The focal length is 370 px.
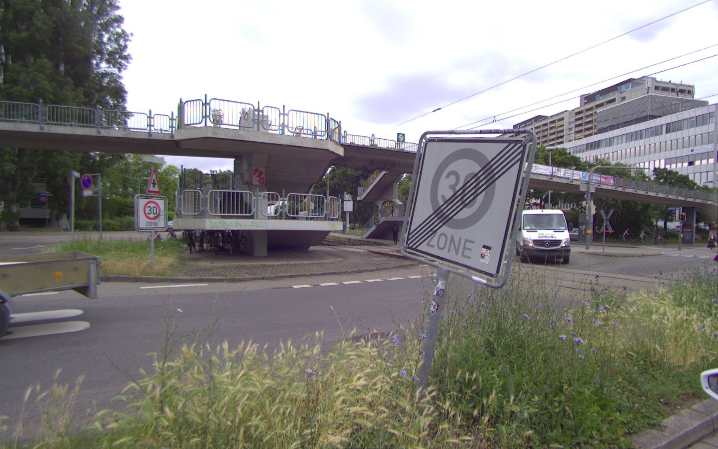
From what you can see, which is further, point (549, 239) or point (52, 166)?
point (52, 166)

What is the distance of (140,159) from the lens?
261 ft

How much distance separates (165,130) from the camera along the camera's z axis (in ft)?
62.2

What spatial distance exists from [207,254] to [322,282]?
6.74 metres

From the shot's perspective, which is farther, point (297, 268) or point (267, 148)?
point (267, 148)

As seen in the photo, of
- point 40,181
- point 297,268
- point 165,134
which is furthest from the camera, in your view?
point 40,181

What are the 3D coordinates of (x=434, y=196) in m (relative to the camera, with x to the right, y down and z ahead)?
(0.51, -0.20, 2.58)

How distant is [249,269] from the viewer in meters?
10.6

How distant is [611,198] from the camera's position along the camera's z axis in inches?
1884

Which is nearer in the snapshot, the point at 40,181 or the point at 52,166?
the point at 52,166

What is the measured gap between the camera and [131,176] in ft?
246

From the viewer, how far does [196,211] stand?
11976 millimetres

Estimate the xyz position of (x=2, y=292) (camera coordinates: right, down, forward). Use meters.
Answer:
(-4.23, 0.74, 4.33)

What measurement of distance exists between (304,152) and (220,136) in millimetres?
3512

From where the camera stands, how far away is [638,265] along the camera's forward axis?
14.1 m

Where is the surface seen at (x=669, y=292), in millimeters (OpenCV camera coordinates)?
(3713, 756, 4445)

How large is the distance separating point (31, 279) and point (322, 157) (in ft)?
39.0

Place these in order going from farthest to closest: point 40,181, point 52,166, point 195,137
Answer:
point 40,181 > point 52,166 > point 195,137

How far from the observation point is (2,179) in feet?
112

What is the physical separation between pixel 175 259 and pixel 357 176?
3007 centimetres

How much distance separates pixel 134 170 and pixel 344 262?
80557mm

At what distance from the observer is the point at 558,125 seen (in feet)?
6.92

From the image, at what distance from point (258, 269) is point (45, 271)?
616 cm
